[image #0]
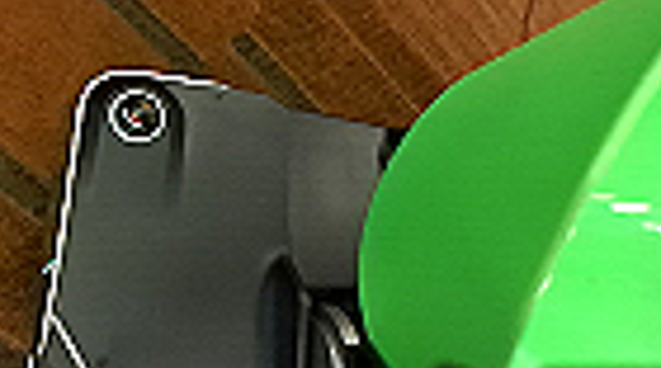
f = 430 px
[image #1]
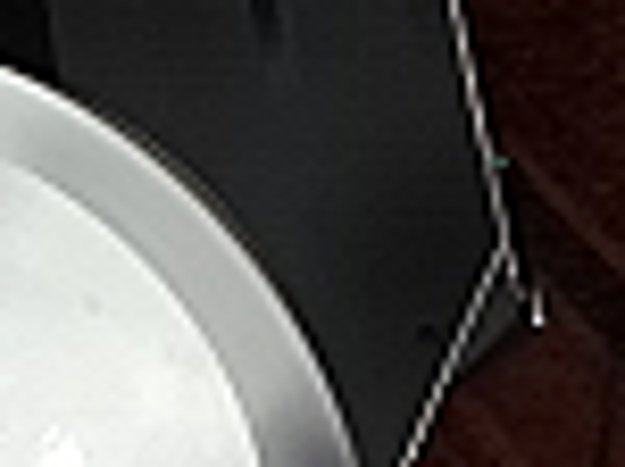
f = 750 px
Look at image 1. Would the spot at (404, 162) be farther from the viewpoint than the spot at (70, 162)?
Yes
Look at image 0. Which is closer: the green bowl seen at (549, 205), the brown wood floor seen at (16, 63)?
The green bowl
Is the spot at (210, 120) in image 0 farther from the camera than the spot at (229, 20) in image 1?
Yes
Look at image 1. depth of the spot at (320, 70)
42.1 cm
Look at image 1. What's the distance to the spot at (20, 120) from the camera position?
12.7 cm
